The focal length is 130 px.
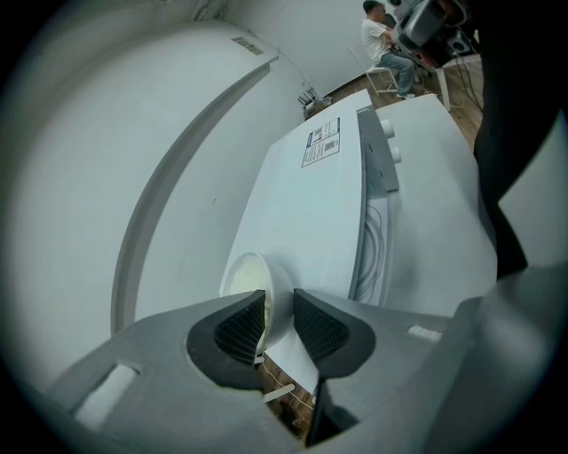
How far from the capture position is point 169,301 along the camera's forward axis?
0.78 metres

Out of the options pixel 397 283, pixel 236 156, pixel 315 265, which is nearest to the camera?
pixel 315 265

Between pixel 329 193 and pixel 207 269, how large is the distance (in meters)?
1.18

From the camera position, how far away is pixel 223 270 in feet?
3.63

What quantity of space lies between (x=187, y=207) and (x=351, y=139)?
1.15m

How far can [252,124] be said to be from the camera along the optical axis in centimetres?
133.0

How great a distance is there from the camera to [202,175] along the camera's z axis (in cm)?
100.9

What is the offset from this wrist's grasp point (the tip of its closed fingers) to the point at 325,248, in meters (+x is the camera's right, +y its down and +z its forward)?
(0.034, -0.031, 0.016)

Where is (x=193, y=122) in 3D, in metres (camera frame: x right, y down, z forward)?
(-0.755, -0.884, 0.850)

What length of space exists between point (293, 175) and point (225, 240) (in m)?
1.08

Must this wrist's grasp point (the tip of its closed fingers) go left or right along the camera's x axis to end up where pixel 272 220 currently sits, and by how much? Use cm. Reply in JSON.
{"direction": "left", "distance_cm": 2.3}

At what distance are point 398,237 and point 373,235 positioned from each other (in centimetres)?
7.4

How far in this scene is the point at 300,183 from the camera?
0.645 ft

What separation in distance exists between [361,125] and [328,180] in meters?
0.14

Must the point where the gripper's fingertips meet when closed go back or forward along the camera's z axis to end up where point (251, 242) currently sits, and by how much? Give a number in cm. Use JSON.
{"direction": "forward", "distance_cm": 13.2}

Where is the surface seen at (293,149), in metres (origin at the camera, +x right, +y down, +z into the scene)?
(0.023, -0.162, 0.260)

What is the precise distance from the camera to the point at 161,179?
78.4 cm

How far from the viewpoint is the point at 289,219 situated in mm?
184

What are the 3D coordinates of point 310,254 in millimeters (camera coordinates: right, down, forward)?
(29, 30, 137)

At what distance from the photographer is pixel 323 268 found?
11.9 cm

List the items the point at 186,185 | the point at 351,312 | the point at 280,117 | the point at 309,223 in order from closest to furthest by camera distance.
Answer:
the point at 351,312 < the point at 309,223 < the point at 186,185 < the point at 280,117

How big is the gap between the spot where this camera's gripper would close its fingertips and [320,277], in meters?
0.03

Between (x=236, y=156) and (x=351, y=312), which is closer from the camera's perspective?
(x=351, y=312)

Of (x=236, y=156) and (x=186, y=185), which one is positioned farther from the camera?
(x=236, y=156)

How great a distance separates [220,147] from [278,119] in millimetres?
1059

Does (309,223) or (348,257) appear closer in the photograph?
(348,257)

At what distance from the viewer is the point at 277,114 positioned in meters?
1.59
